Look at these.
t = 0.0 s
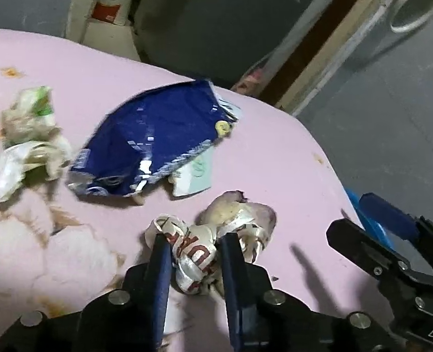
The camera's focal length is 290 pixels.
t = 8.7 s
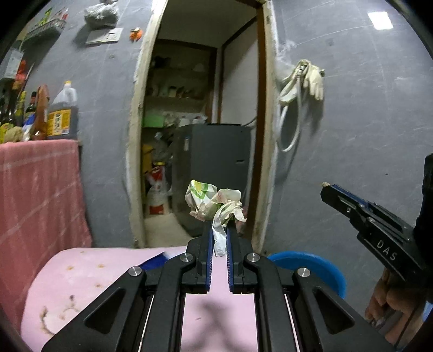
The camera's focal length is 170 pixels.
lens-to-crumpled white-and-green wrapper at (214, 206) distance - 0.128 m.
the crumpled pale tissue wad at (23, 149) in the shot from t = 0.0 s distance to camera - 0.100 m.
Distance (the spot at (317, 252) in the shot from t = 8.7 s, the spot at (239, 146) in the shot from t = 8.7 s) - 0.911 m.
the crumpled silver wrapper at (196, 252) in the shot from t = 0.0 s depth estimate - 0.113 m.
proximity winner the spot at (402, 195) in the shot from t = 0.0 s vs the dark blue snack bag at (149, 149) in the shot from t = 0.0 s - The dark blue snack bag at (149, 149) in the shot from t = 0.0 s.
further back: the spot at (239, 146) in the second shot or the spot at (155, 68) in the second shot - The spot at (155, 68) in the second shot.
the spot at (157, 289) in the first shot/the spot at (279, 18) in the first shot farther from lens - The spot at (279, 18) in the first shot.
